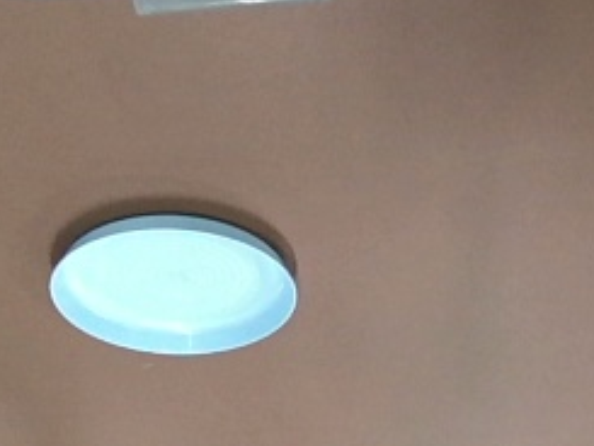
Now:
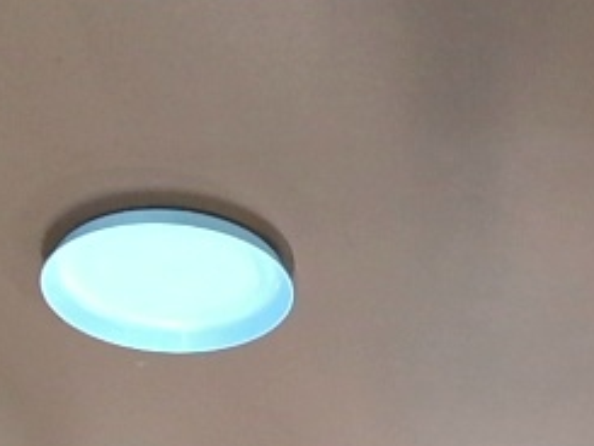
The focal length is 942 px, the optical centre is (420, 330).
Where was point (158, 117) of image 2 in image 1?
[165, 126]
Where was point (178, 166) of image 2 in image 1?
[184, 173]
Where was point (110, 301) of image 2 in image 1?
[117, 305]
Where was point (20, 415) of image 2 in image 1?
[27, 418]
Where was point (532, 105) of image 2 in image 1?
[527, 111]
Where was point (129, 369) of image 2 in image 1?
[135, 371]
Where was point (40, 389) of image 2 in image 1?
[47, 391]
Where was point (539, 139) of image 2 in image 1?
[534, 143]
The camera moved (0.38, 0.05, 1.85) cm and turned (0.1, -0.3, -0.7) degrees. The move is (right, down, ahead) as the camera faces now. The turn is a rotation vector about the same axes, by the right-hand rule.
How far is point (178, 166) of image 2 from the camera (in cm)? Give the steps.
In image 1: (184, 173)
Lens distortion: small
With the camera's turn undone = (184, 173) rotated by (-0.1, 0.3, 0.7) degrees = (191, 172)
Disparity in x = 191 - 178 = 13 px
Pixels from centre = 191 - 420 = -229 px
Depth = (focal length * move right - pixels from centre * move ahead) / disparity = (942 * 0.38 - (-229) * 1.85) / 13 = (357.96 - (-423.65)) / 13 = 781.61 / 13 = 60.1 cm
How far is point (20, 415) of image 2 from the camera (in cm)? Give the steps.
In image 1: (27, 418)
Lens distortion: small
With the camera's turn undone = (27, 418) rotated by (-0.1, 0.3, 0.7) degrees = (32, 415)
Disparity in x = 32 - 20 = 12 px
Pixels from centre = 32 - 420 = -388 px
Depth = (focal length * move right - pixels from centre * move ahead) / disparity = (942 * 0.38 - (-388) * 1.85) / 12 = (357.96 - (-717.8)) / 12 = 1075.76 / 12 = 89.6 cm
